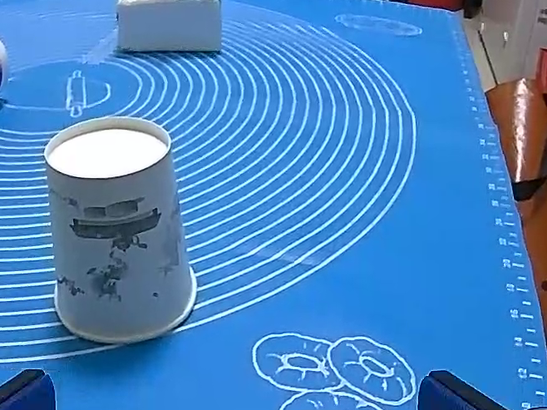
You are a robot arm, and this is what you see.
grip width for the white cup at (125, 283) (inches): 2.1
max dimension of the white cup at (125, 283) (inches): 3.8
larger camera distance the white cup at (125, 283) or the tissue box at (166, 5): tissue box
